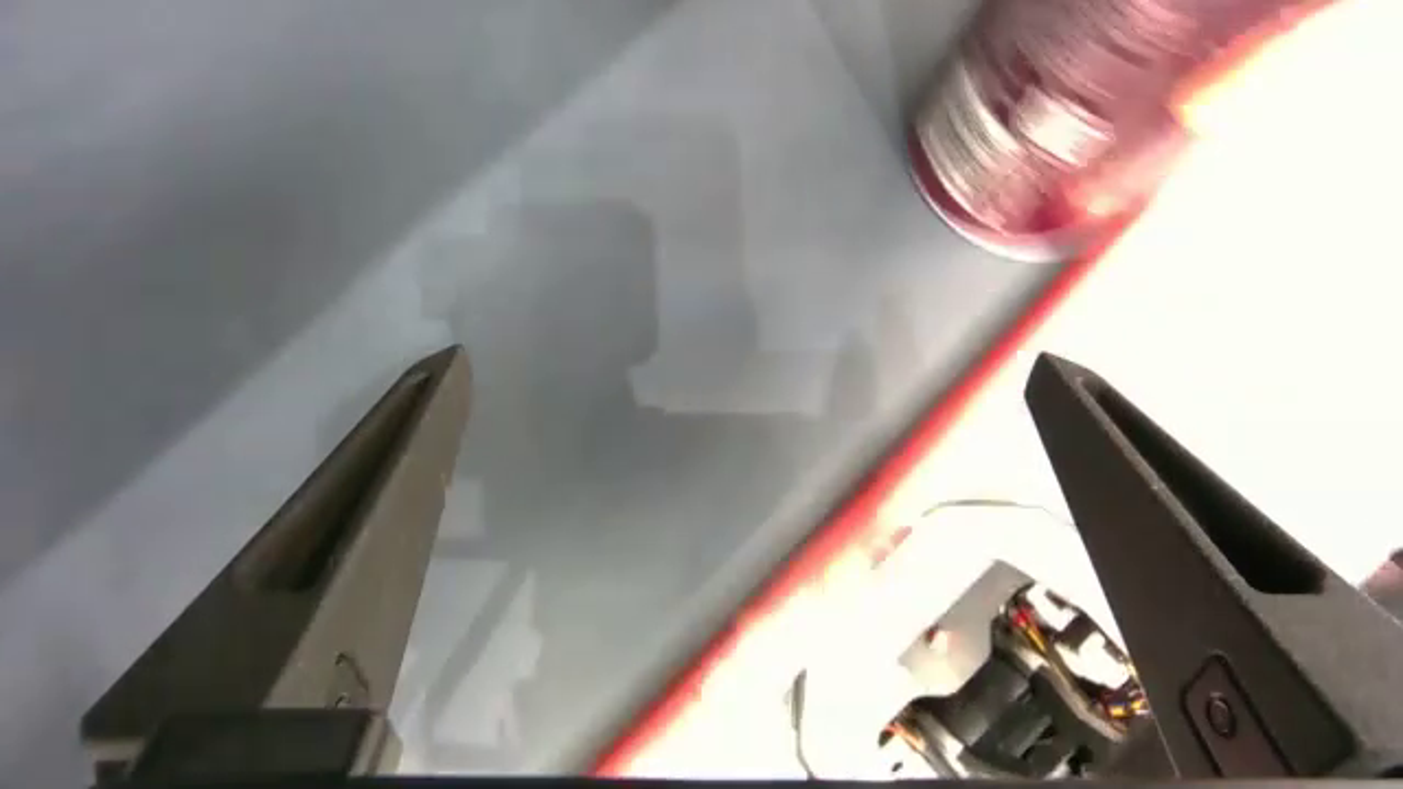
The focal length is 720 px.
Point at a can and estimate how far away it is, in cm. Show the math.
Location: (1044, 108)
Edges: (961, 42), (1147, 146)
Apparent size = sqrt((1147 - 961)**2 + (146 - 42)**2) = 213 px
Physical size ~ 5.1 cm
Distance = focal length * physical size / apparent size = 720 * 5.1 / 213 = 17.2 cm
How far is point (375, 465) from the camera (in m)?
0.098
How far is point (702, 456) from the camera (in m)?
0.199
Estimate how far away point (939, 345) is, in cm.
20.4
